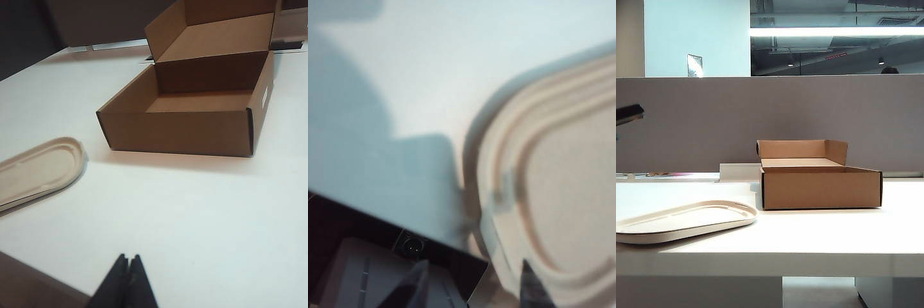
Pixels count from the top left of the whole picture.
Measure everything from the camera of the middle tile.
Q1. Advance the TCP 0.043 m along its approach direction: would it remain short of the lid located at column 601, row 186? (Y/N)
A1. Y

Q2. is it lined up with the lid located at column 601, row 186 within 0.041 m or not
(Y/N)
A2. N

